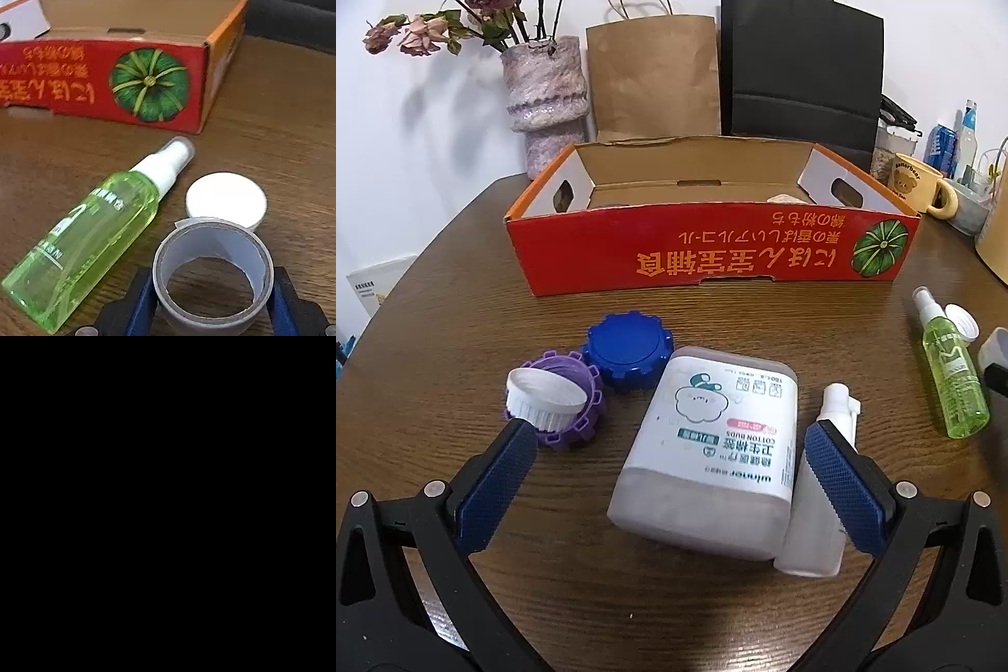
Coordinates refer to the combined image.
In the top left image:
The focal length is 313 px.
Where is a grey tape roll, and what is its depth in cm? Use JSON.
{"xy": [214, 280], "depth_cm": 14.6}
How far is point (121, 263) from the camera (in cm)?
14.8
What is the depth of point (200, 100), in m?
0.20
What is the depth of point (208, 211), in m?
0.15
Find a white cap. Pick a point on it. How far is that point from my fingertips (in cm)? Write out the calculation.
Where the fingertips would meet: at (213, 278), depth ≈ 12.9 cm
White cap: at (226, 199), depth ≈ 16.0 cm
Ahead = object depth - fingertip depth = 16.0 - 12.9 = 3.1 cm
Right of the fingertips ≈ 0.7 cm
Down from the fingertips ≈ -3.3 cm
Distance = √(ahead² + right² + down²) = √(3.1² + 0.7² + (-3.3)²) = 4.6 cm
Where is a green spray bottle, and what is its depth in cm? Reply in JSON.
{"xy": [94, 240], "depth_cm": 12.5}
